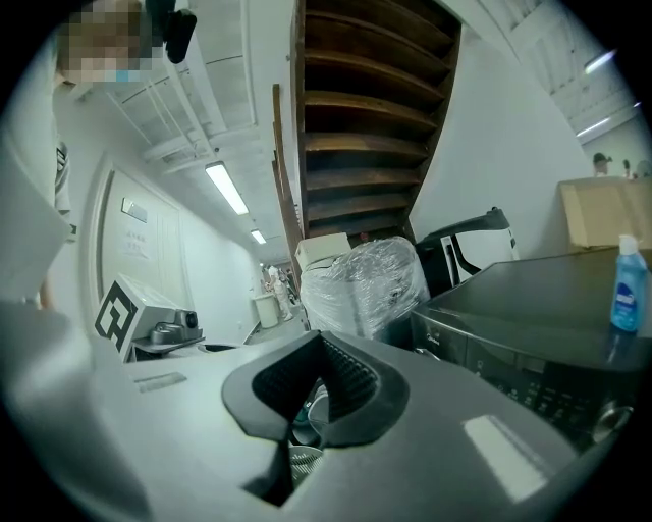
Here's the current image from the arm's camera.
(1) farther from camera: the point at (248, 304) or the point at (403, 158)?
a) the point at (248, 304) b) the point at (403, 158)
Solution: a)
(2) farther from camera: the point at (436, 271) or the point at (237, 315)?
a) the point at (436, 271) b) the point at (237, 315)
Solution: b)
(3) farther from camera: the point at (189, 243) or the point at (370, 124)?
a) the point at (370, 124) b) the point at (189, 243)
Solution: b)
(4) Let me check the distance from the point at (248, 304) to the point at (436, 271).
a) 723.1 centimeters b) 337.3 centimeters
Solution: b)
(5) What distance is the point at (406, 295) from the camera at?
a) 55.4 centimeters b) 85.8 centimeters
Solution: a)
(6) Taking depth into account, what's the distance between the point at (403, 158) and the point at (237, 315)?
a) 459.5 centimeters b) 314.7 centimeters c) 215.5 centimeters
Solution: b)
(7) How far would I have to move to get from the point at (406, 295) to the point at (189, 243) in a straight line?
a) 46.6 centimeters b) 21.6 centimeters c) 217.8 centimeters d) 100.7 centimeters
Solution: c)
